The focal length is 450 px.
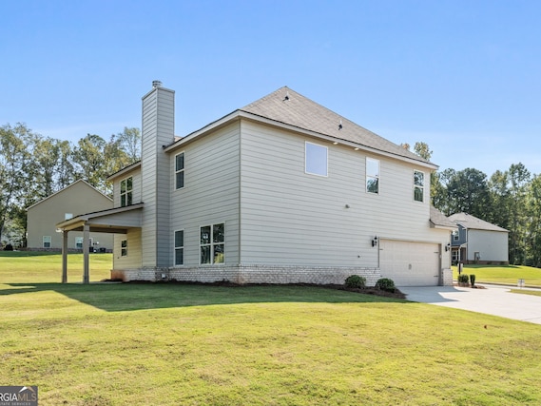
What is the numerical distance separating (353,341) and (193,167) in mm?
11990

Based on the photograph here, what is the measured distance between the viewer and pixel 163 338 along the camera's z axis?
6.04 m

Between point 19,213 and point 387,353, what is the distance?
58439mm

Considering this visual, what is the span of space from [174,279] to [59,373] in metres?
13.2

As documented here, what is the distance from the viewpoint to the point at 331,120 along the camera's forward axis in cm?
1905

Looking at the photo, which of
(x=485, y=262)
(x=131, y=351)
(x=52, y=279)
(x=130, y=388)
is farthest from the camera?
(x=485, y=262)

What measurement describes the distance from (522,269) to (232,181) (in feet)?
138

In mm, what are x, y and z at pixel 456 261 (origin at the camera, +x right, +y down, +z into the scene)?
(21142, 6574, 50058)

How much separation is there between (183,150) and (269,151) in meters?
4.36

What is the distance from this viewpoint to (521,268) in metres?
47.1

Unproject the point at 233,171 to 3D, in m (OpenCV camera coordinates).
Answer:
(-1.24, -1.05, 14.93)

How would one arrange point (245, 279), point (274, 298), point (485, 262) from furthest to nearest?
1. point (485, 262)
2. point (245, 279)
3. point (274, 298)

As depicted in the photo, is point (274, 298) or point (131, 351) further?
point (274, 298)

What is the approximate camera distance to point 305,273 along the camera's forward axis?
15888 mm

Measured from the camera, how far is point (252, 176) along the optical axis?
14.8 meters

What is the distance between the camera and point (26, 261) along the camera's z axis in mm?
33805

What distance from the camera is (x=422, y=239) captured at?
20.8 m

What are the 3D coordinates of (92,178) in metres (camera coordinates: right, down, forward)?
(-22.45, -3.13, 56.88)

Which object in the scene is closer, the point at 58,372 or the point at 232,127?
the point at 58,372

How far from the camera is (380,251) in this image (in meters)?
19.0

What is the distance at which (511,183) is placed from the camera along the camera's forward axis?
69.5 m

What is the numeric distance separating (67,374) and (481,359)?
5.32 metres

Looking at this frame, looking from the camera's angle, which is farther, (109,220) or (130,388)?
(109,220)
